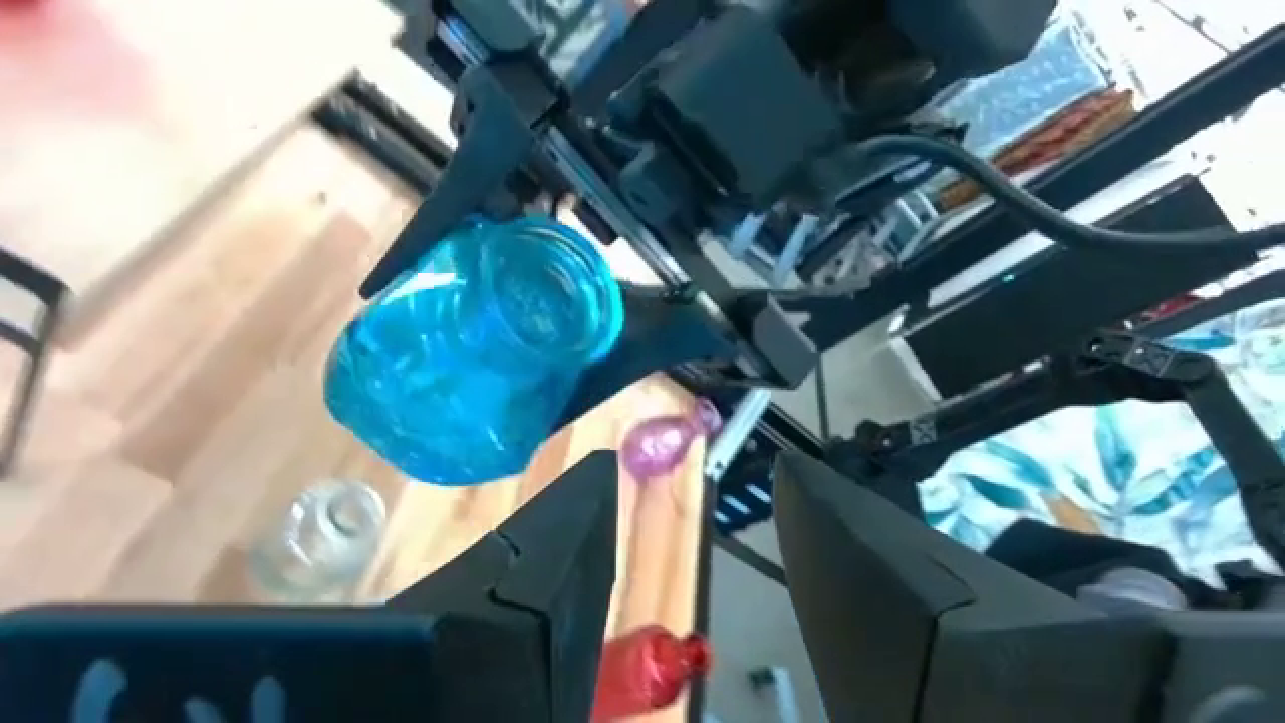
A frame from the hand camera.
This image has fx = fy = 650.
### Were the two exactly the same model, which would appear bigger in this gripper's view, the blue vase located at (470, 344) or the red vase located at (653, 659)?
The blue vase

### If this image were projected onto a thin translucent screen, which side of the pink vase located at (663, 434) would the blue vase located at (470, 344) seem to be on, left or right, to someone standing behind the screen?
Right

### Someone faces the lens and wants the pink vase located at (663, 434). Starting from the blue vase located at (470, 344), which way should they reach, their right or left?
Left

